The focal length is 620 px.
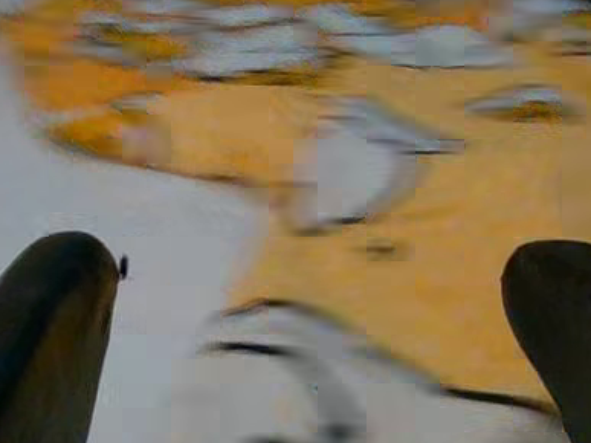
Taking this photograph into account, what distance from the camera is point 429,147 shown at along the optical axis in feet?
1.485

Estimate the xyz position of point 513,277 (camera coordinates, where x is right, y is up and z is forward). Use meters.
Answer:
(0.036, -0.009, 0.105)

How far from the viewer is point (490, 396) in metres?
0.302

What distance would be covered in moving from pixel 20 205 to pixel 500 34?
1.973 ft

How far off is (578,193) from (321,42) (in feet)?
1.432

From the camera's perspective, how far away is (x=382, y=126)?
1.564 feet

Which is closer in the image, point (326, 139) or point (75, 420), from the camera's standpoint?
point (75, 420)

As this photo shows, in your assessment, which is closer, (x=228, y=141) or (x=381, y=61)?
(x=228, y=141)

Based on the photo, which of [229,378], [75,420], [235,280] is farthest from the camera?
[235,280]

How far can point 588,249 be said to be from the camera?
0.307 feet

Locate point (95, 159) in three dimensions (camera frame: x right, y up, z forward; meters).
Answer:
(-0.163, 0.050, 0.498)

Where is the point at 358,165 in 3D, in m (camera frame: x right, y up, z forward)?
(0.043, 0.039, 0.437)

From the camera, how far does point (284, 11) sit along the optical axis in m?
0.845

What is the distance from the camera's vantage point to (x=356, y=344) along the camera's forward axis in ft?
1.074

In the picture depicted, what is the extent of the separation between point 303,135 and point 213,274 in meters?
0.145

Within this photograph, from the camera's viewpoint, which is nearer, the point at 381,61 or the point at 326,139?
the point at 326,139

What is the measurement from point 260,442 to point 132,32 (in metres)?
0.578

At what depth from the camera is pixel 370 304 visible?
13.77 inches

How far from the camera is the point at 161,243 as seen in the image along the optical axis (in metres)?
0.407

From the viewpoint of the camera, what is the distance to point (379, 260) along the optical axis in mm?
378

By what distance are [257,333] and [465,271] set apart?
12.5 cm

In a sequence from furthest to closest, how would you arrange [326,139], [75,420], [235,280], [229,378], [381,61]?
1. [381,61]
2. [326,139]
3. [235,280]
4. [229,378]
5. [75,420]

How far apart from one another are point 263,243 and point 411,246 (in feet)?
0.300
